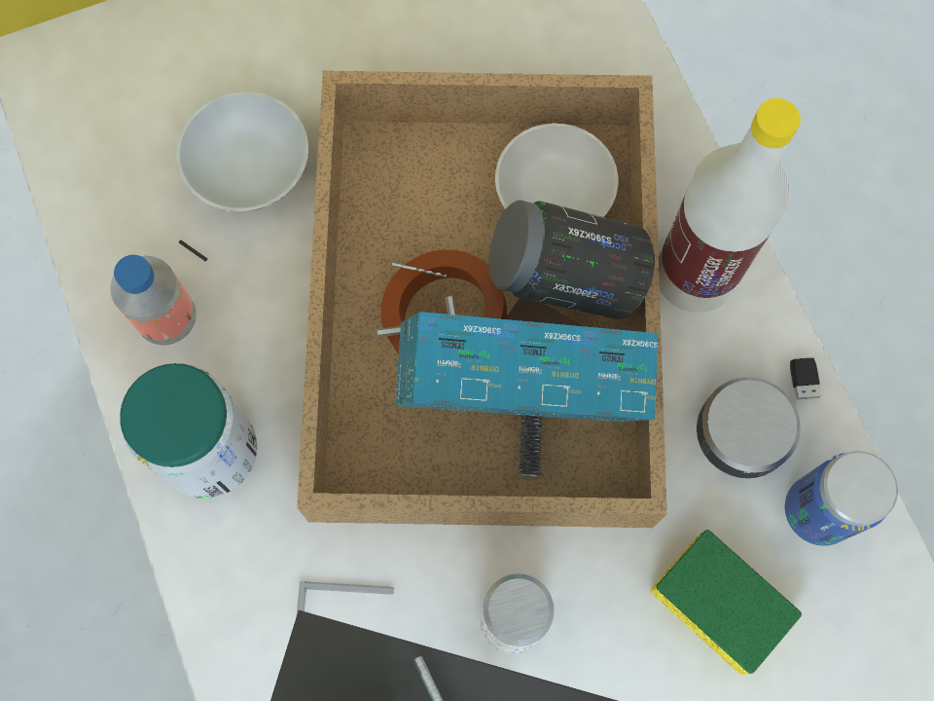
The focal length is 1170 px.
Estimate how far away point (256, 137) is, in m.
1.127
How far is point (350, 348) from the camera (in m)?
1.066
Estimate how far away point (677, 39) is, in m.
1.896
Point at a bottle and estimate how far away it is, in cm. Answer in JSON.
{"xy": [153, 299], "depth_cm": 98.6}
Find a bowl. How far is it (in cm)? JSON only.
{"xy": [242, 151], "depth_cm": 112.3}
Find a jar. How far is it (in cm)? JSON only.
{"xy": [841, 498], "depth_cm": 91.3}
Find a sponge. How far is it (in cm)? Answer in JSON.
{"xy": [726, 603], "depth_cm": 96.5}
